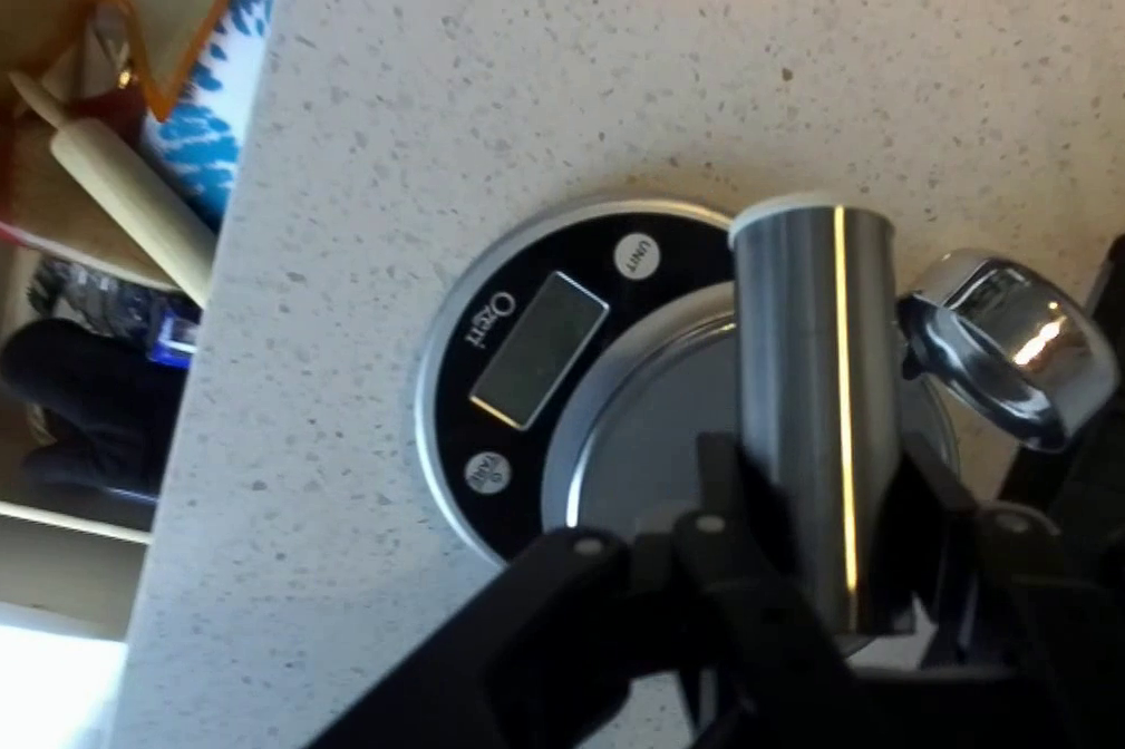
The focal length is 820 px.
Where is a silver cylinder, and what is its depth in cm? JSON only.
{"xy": [814, 288], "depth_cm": 15.8}
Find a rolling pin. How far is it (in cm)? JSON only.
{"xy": [110, 171], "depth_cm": 80.8}
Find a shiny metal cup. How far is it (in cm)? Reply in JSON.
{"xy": [1007, 341], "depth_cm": 21.7}
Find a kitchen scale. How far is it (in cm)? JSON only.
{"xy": [576, 380], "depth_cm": 28.2}
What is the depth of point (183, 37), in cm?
75.8
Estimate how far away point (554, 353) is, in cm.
27.8
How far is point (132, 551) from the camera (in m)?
0.95
